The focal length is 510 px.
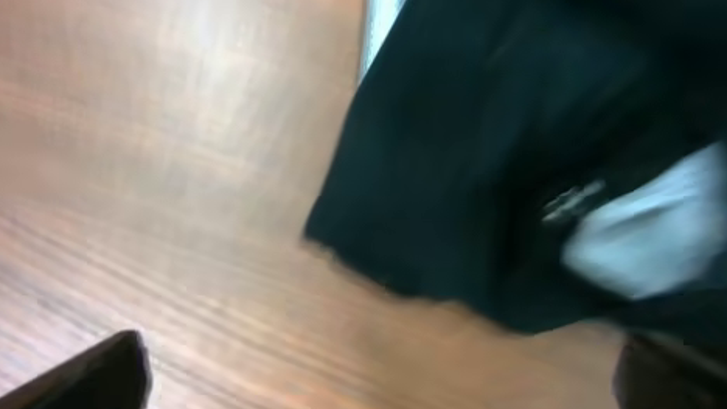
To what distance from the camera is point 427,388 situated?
0.631 feet

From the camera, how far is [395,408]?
0.193 metres

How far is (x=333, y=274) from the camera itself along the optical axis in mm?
195

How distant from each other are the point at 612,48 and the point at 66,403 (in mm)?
189

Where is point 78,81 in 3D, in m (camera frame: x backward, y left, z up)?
(-0.203, 0.114, 0.049)

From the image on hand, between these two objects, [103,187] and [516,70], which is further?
[103,187]

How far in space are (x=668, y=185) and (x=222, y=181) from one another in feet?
0.537

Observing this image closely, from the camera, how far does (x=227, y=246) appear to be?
198 mm

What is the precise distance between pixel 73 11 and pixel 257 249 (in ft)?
0.399

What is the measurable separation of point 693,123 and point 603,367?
95mm

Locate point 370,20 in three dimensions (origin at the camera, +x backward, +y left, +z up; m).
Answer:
(-0.192, -0.003, 0.071)

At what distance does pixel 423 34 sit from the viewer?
187 mm

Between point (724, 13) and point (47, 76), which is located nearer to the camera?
point (724, 13)

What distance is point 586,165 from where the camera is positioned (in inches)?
7.01

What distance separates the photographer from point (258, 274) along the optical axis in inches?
7.77

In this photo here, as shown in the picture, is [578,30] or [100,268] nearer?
[578,30]

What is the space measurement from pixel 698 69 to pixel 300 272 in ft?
0.547

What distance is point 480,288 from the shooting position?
18.6 centimetres

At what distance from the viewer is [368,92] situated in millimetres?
190

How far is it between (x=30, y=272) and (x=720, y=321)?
0.258 metres

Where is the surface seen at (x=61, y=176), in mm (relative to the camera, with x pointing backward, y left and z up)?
(-204, 120, 11)
